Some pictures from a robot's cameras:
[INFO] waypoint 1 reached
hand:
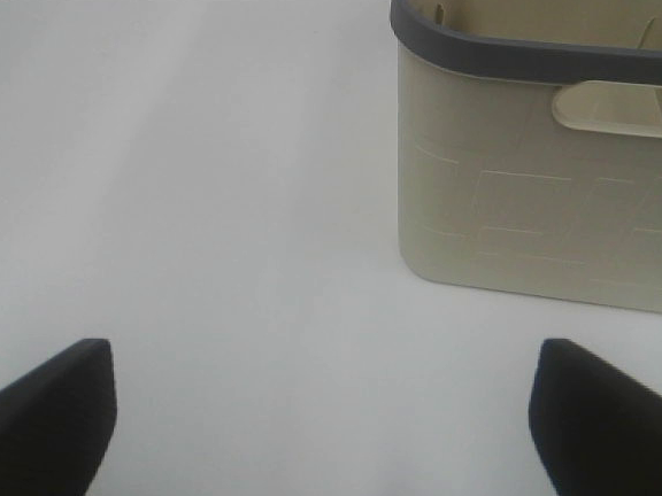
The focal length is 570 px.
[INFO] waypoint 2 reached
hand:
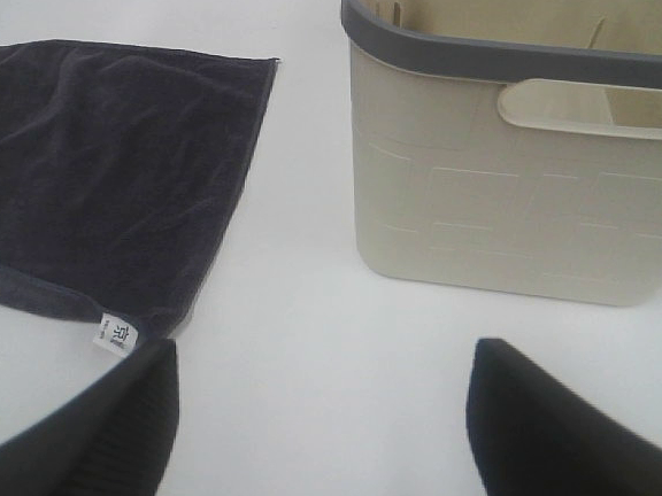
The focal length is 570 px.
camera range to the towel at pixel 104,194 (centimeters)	45
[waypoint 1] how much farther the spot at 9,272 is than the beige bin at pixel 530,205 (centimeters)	11
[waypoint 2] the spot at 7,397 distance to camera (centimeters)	36
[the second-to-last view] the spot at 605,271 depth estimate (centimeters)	36
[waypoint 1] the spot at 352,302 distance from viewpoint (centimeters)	40
